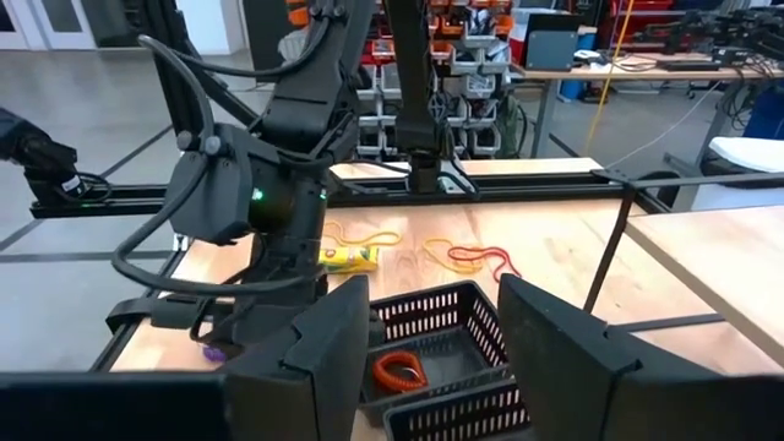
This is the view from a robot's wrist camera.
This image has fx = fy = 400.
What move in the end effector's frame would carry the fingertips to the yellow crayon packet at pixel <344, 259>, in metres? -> left by 0.075 m, down by 0.167 m, forward by 0.364 m
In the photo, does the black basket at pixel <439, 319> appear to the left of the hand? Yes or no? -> no
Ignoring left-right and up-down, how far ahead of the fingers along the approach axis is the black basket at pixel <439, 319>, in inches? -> roughly 10.4 in
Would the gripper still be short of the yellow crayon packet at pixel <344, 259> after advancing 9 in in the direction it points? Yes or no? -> yes
